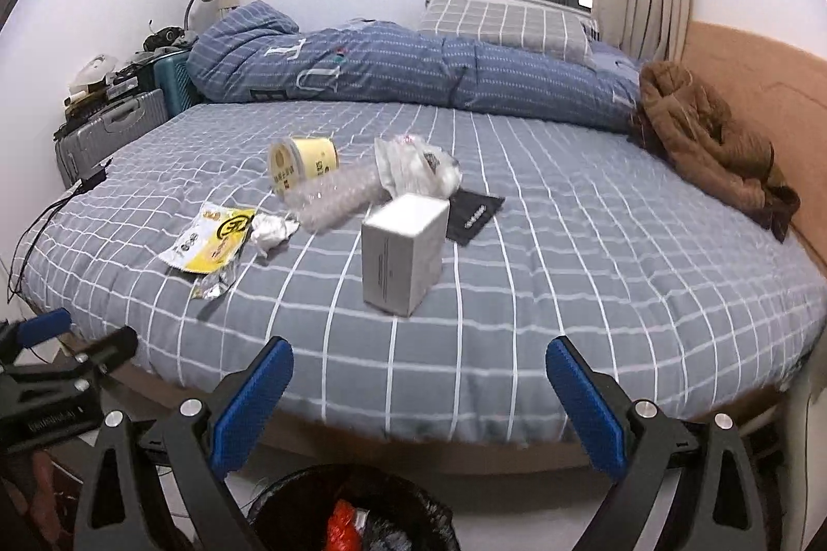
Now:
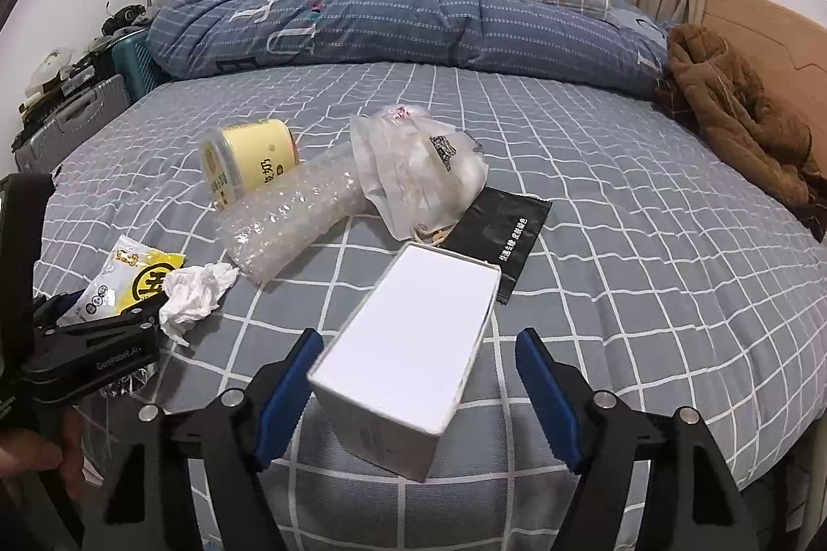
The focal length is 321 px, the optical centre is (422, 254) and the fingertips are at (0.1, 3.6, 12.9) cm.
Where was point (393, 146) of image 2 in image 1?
[401, 157]
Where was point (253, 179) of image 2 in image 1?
[311, 172]
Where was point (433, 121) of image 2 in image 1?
[427, 145]
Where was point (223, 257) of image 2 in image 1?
[286, 217]
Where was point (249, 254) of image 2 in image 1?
[310, 211]
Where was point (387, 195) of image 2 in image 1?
[396, 185]
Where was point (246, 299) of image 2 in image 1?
[304, 239]
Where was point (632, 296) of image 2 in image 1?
[558, 253]
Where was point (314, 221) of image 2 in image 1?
[352, 197]
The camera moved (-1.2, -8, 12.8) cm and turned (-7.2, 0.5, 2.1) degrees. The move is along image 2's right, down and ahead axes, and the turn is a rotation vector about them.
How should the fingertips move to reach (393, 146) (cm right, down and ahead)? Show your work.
Match in image 1: (401, 157)
Lens distortion: small
Corrected for the turn = (401, 157) rotated by (7.2, -0.5, -2.1) degrees = (393, 112)
Parallax in y = 112 - 146 = -34 px
Pixels from centre = 112 - 254 = -142 px
Depth = (focal length * move down - pixels from centre * move ahead) / parallax = (321 * (-8) - (-142) * 12.8) / (-34) = (-2568 - (-1817.6)) / (-34) = -750.4 / (-34) = 22.1 cm
Right of the camera ~ -2.1 cm
Down from the camera ~ -7.7 cm
Offset = (right, down, depth) - fingertips = (-2.1, -7.7, 22.1) - (0.1, 3.6, 12.9) = (-2.2, -11.3, 9.2) cm
Between the fingers? no
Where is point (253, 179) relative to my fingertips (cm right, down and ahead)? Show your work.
Match in image 1: (311, 172)
Lens distortion: large, but it has little effect on this depth
Corrected for the turn = (311, 172) rotated by (7.2, -0.5, -2.1) degrees = (299, 131)
Parallax in y = 131 - 179 = -48 px
Pixels from centre = 131 - 254 = -123 px
Depth = (focal length * move down - pixels from centre * move ahead) / parallax = (321 * (-8) - (-123) * 12.8) / (-48) = (-2568 - (-1574.4)) / (-48) = -993.6 / (-48) = 20.7 cm
Right of the camera ~ -12.3 cm
Down from the camera ~ -5.4 cm
Offset = (right, down, depth) - fingertips = (-12.3, -5.4, 20.7) - (0.1, 3.6, 12.9) = (-12.4, -9.0, 7.8) cm
Between the fingers? no
